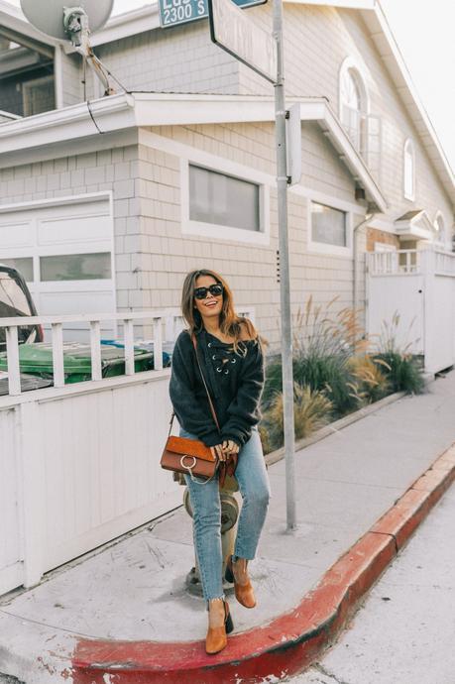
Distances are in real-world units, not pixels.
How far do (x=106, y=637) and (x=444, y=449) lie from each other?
15.2ft

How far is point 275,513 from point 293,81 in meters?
8.42

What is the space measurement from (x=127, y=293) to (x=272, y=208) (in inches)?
129

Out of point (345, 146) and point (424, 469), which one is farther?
point (345, 146)

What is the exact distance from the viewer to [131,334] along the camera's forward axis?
4.43 metres

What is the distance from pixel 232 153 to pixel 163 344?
4505 mm

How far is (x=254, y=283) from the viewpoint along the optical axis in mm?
9562

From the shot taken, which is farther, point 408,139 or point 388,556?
point 408,139

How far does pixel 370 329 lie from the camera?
1248 cm

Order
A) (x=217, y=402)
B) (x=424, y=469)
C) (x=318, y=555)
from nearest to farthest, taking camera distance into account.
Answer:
(x=217, y=402) → (x=318, y=555) → (x=424, y=469)

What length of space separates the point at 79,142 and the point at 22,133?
70 centimetres

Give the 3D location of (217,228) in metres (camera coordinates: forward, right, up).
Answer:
(8.74, -0.13, 1.50)

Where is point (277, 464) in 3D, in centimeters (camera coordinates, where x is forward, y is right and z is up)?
(637, 48, -118)

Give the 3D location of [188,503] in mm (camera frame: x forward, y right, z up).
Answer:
(3510, -205, -853)

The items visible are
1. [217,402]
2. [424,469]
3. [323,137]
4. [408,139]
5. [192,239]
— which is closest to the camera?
[217,402]

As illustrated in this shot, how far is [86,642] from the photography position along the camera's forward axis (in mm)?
3068

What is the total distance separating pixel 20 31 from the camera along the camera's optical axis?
1087 centimetres

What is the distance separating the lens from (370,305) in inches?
488

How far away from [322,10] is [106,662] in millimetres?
12057

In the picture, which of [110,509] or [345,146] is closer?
[110,509]

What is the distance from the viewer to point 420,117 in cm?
1706

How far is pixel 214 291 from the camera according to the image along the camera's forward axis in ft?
10.9

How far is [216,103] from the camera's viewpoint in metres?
8.12
